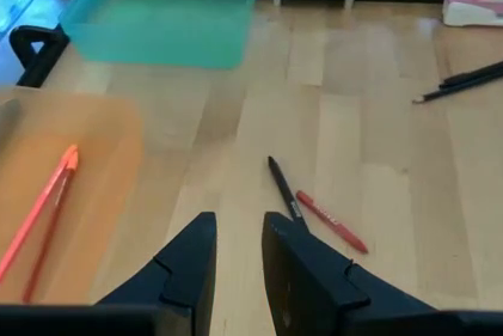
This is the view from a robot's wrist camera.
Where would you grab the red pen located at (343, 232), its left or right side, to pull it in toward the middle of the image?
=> Left
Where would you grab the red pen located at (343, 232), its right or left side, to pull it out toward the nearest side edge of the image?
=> Right
